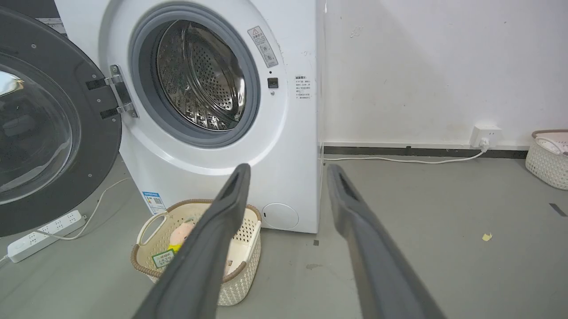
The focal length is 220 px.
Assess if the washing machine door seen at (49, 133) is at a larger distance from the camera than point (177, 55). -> no
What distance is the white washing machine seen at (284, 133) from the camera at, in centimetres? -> 52.0 cm
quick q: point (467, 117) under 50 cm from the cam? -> no
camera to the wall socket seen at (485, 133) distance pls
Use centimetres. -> 89.0 cm
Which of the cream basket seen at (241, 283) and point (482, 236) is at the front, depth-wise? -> the cream basket seen at (241, 283)
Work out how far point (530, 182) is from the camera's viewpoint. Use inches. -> 32.3 in
